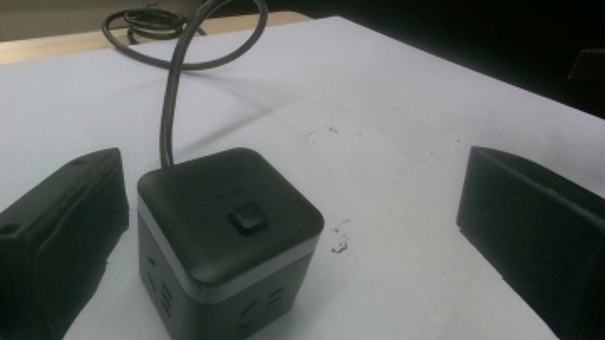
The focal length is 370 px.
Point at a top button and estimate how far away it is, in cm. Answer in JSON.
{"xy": [248, 218], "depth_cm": 13.4}
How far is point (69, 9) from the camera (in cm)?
138.0
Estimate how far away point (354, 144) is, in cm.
30.2
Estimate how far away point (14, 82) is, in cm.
29.0
